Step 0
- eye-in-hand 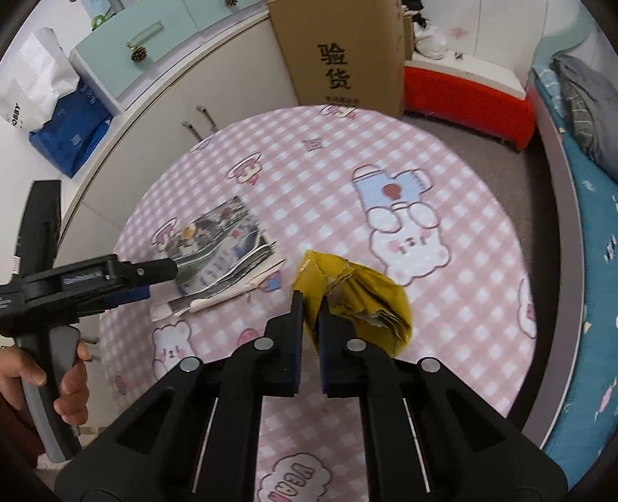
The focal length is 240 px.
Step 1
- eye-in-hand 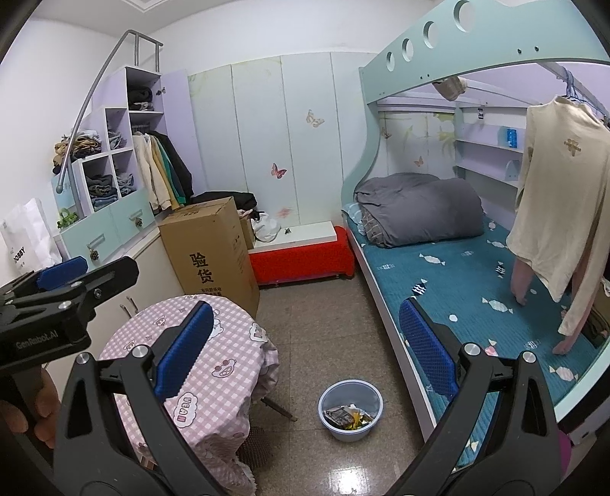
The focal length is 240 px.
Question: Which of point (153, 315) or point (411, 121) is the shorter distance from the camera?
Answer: Point (153, 315).

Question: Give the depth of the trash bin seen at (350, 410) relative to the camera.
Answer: 31.8 in.

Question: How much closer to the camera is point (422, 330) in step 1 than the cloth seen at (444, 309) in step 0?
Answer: 3.5 in.

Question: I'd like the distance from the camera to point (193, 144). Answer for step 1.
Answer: 65.5 in.

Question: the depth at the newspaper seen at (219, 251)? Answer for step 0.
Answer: 9.9 in.

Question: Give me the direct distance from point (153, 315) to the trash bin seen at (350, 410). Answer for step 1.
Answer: 35.1 in.

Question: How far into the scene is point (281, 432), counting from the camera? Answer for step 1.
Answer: 32.0 in.

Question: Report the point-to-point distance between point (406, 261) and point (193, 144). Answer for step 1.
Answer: 70.2 in.

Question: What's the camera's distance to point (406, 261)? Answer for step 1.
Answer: 49.5 in.

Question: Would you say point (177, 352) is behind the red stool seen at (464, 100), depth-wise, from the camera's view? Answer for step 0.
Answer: No.

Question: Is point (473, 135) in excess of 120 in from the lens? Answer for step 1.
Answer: No.

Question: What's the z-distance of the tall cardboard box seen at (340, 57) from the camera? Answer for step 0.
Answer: 26.4 in.

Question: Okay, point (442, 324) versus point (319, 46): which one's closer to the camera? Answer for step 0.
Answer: Point (442, 324).

